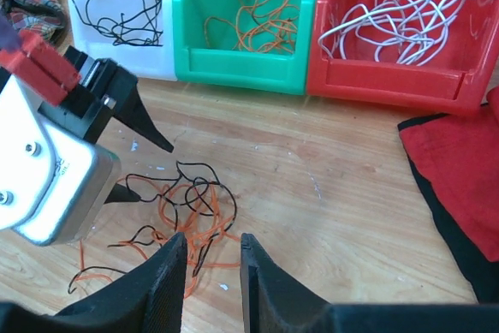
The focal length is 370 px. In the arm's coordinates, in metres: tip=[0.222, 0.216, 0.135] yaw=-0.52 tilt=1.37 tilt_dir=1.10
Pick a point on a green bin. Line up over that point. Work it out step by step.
Green bin: pixel (210, 62)
Going straight down, the gripper lands at: (268, 307)
Gap right in the picture ≈ -0.032 m
Gap up in the picture ≈ 0.198 m
Picture right, in the arm's axes = (cos(yaw), sin(yaw)) = (cos(-0.52), sin(-0.52)) = (0.868, -0.497)
Picture up, in the arm's axes = (-sin(yaw), cos(yaw)) = (0.497, 0.868)
Move = gap right × picture right + gap up × picture up = -0.032 × (0.868, -0.497) + 0.198 × (0.497, 0.868) = (0.071, 0.188) m
Goal = tip + move = (0.222, 0.216) + (0.071, 0.188) = (0.293, 0.404) m
Length of the move = √(0.071² + 0.188²) = 0.201 m
Lined up before the move (within 0.02 m)? 0.201 ≥ 0.02, so no
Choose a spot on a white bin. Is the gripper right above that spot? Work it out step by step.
White bin: pixel (125, 18)
Going straight down, the gripper lands at: (268, 307)
Gap right in the picture ≈ -0.138 m
Gap up in the picture ≈ 0.311 m
Picture right, in the arm's axes = (cos(yaw), sin(yaw)) = (cos(-0.52), sin(-0.52)) = (0.868, -0.497)
Picture up, in the arm's axes = (-sin(yaw), cos(yaw)) = (0.497, 0.868)
Move = gap right × picture right + gap up × picture up = -0.138 × (0.868, -0.497) + 0.311 × (0.497, 0.868) = (0.035, 0.339) m
Goal = tip + move = (0.222, 0.216) + (0.035, 0.339) = (0.257, 0.555) m
Length of the move = √(0.035² + 0.339²) = 0.341 m
Lined up (within 0.02 m)? 0.341 ≥ 0.02, so no
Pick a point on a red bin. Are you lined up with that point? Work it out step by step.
Red bin: pixel (437, 86)
Going straight down, the gripper lands at: (268, 307)
Gap right in the picture ≈ 0.132 m
Gap up in the picture ≈ 0.133 m
Picture right, in the arm's axes = (cos(yaw), sin(yaw)) = (cos(-0.52), sin(-0.52)) = (0.868, -0.497)
Picture up, in the arm's axes = (-sin(yaw), cos(yaw)) = (0.497, 0.868)
Move = gap right × picture right + gap up × picture up = 0.132 × (0.868, -0.497) + 0.133 × (0.497, 0.868) = (0.181, 0.050) m
Goal = tip + move = (0.222, 0.216) + (0.181, 0.050) = (0.403, 0.266) m
Length of the move = √(0.181² + 0.050²) = 0.188 m
Lined up (within 0.02 m)? 0.188 ≥ 0.02, so no
